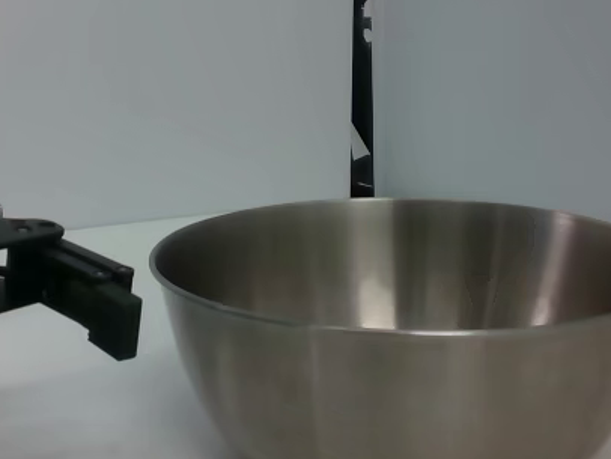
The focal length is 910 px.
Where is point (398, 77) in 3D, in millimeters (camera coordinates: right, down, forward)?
(101, -166, 995)

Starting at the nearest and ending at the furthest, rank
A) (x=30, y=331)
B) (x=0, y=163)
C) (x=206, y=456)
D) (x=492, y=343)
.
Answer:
(x=492, y=343)
(x=206, y=456)
(x=30, y=331)
(x=0, y=163)

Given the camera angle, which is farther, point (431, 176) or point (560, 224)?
point (431, 176)

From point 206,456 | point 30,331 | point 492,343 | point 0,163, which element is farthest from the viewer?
point 0,163

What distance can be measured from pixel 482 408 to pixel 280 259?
199 millimetres

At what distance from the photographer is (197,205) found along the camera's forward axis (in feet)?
3.154

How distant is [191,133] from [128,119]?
72mm

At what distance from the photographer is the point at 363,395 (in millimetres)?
324

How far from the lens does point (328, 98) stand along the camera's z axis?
1.022 meters

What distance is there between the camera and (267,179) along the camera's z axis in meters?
1.000

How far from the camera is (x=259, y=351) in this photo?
1.099 feet

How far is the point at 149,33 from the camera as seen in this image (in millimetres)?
890

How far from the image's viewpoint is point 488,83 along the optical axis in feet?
2.788

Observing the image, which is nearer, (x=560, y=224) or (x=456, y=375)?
(x=456, y=375)

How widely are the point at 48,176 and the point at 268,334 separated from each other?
0.593 metres

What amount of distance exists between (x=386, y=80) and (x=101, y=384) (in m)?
0.609

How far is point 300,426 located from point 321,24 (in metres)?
0.719

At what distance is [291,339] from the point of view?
12.77 inches

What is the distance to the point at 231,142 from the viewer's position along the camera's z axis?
96.5 centimetres

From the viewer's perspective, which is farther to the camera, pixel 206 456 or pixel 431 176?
pixel 431 176

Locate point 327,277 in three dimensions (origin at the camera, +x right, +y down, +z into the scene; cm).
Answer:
(1.2, 2.7, 51.0)

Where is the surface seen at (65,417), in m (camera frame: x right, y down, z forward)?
(-0.121, 0.095, 0.461)

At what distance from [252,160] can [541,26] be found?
0.346 metres
